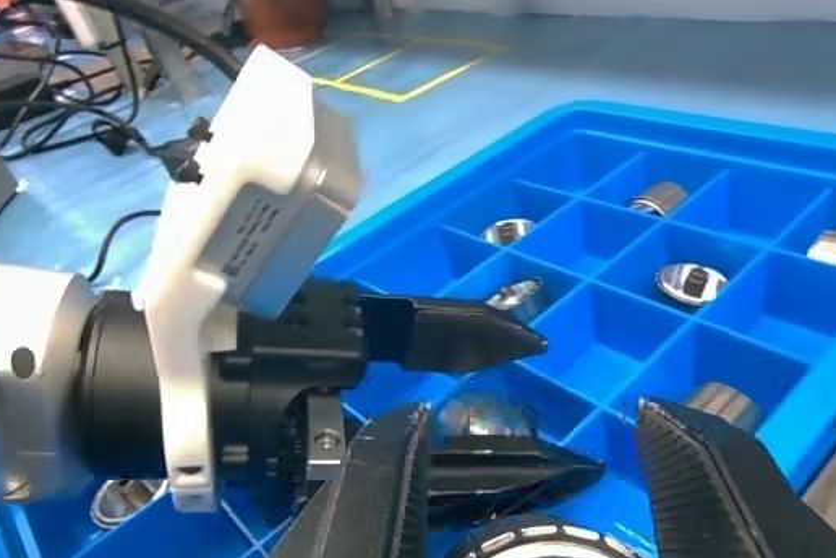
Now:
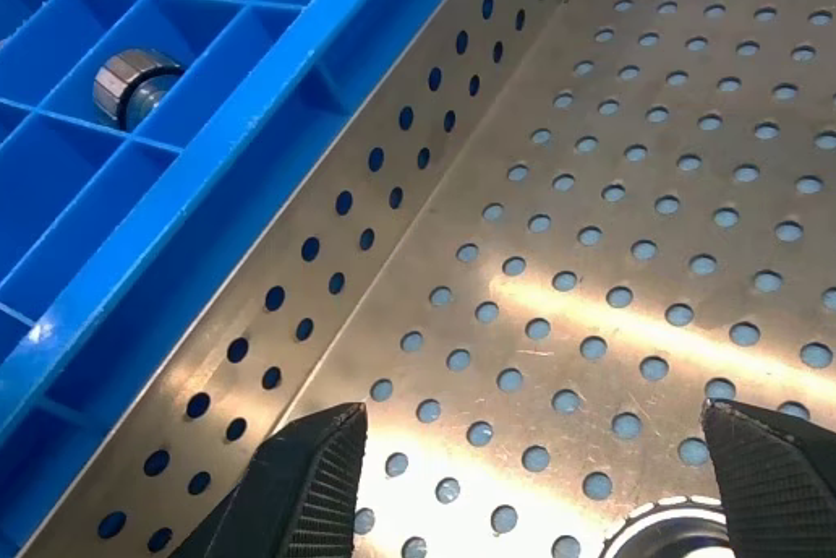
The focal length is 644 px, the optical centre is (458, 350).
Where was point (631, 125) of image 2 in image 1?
out of view
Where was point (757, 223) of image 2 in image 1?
out of view
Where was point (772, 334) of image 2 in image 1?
out of view
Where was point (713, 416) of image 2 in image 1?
on the gripper
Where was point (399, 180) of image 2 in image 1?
out of view
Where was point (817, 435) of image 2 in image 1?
on the gripper
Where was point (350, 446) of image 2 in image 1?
on the gripper
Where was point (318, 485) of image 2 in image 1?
on the gripper
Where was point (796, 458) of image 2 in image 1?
on the gripper
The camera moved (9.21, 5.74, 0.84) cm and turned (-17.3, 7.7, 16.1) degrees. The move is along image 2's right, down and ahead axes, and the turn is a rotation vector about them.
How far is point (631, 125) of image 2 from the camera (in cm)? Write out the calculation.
Match in image 1: out of view, so can't triangulate
Depth by eye ~ 20.1 cm
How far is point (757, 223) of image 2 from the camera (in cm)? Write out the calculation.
Match in image 1: out of view, so can't triangulate
Depth by eye ~ 17.3 cm
